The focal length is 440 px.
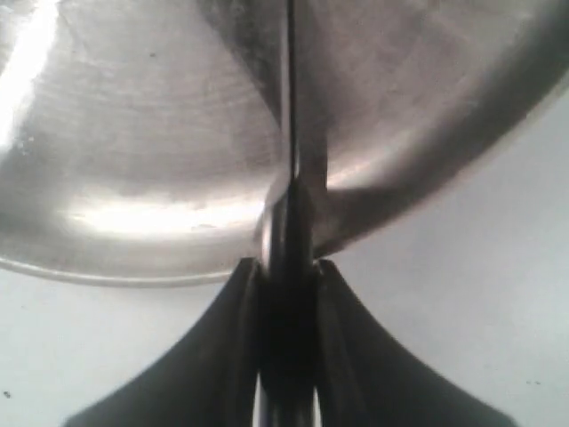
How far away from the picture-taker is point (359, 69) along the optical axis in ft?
0.408

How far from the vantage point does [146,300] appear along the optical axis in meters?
0.147

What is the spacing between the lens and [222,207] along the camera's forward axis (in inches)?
5.32

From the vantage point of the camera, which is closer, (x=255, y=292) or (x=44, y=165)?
(x=255, y=292)

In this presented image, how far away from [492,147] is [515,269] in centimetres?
4.3

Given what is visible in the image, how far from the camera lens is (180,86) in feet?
0.410

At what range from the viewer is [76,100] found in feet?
0.413

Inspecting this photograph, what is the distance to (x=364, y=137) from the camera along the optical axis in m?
0.130

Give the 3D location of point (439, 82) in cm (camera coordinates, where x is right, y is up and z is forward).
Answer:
(4.4, 3.2, 12.5)

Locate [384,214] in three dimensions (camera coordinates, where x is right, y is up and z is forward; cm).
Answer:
(3.2, -0.7, 13.7)

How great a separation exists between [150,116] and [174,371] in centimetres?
8.1

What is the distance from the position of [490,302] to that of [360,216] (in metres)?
0.055

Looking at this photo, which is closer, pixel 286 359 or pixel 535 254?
pixel 286 359

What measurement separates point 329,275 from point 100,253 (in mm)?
76

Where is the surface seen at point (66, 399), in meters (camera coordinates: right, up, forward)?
(-0.079, -0.074, 0.160)

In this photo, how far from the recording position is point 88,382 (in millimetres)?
157

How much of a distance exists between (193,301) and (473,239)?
0.093m

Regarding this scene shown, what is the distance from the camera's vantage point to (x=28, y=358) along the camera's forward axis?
155mm

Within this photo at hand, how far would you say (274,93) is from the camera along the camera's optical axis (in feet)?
0.412
